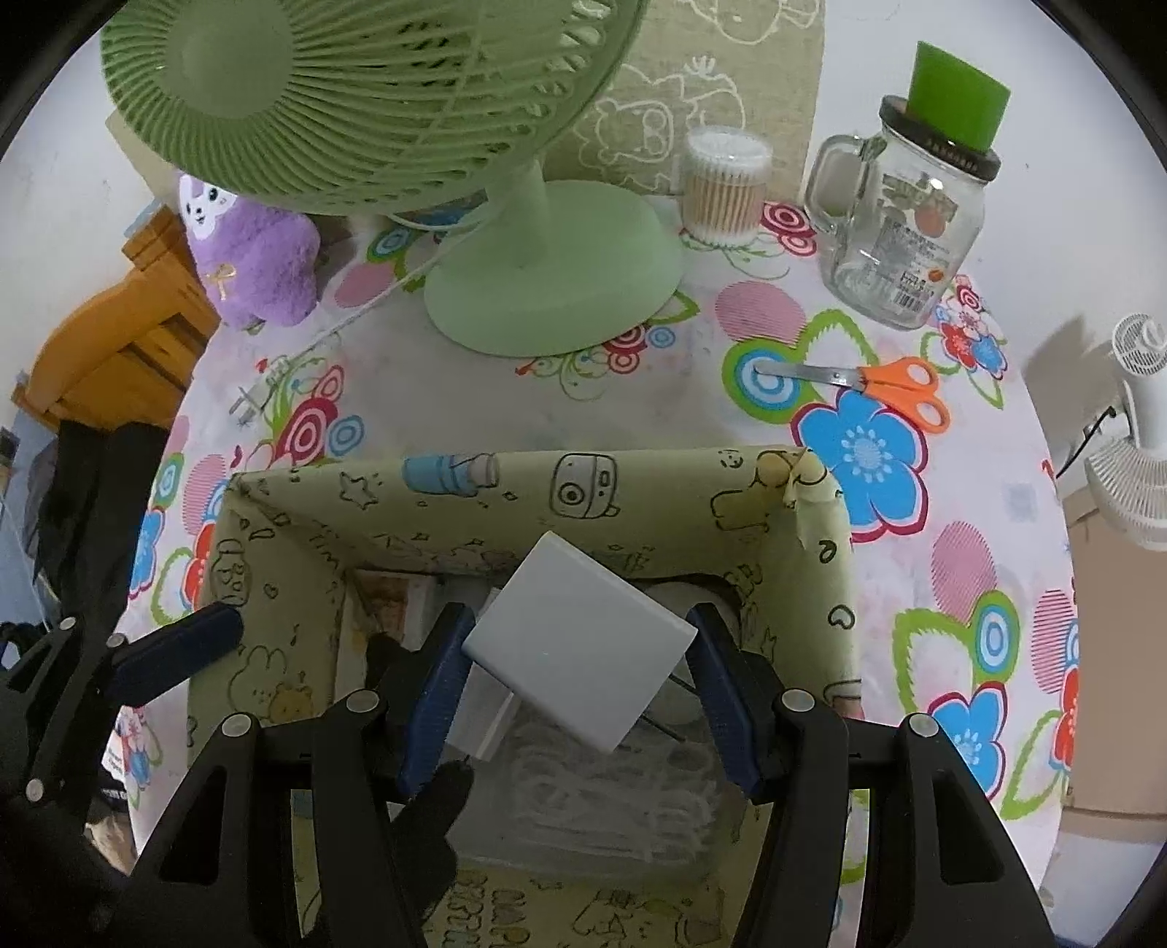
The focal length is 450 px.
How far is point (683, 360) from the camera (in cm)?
23.0
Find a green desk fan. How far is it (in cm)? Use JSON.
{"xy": [540, 270], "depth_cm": 23.9}
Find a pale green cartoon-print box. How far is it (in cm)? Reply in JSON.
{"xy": [555, 504], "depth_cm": 11.3}
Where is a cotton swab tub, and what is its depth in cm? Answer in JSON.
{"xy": [726, 187], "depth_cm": 21.6}
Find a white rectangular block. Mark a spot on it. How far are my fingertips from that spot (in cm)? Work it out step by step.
Where the fingertips would meet: pixel (583, 622), depth ≈ 12.9 cm
White rectangular block: pixel (584, 650), depth ≈ 9.9 cm
Ahead = object depth − fingertip depth = 9.9 − 12.9 = -3.0 cm
Right of the fingertips ≈ 0.0 cm
Down from the fingertips ≈ -0.2 cm
Distance = √(ahead² + right² + down²) = √((-3.0)² + 0.0² + (-0.2)²) = 3.0 cm
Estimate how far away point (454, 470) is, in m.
0.11
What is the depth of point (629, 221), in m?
0.25
